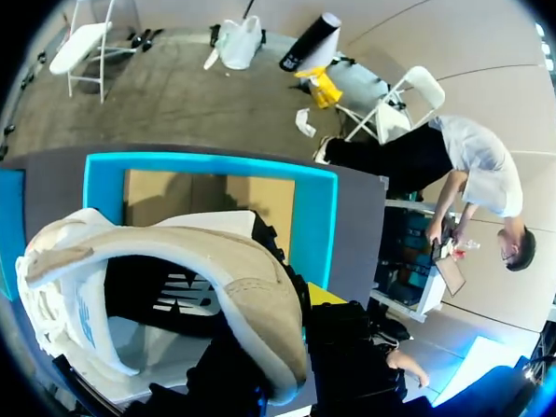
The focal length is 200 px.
Operator: Give the depth of pixel (226, 83) relative to the camera.
A. 0.54 m B. 1.04 m C. 0.28 m D. 2.03 m
Robot: B
Operator: Does pixel (382, 90) appear deeper in the image than pixel (460, 207)?
A. No B. Yes
Robot: B
Operator: is pixel (333, 86) behind pixel (419, 108) depth-wise
A. No B. Yes
Robot: A
Operator: What's the depth of pixel (414, 119) in this frame?
A. 1.50 m B. 2.43 m C. 0.57 m D. 0.92 m
Robot: A
Operator: Tell me the distance between the camera and pixel (425, 193).
A. 0.22 m B. 0.43 m C. 1.69 m D. 0.86 m
Robot: C
Operator: Between pixel (382, 90) and pixel (414, 119), what's the distance?
A. 0.33 m B. 0.24 m C. 0.47 m D. 0.66 m
Robot: C
Operator: dist pixel (333, 86) to pixel (226, 83)?
A. 1.34 m B. 0.72 m
Robot: B
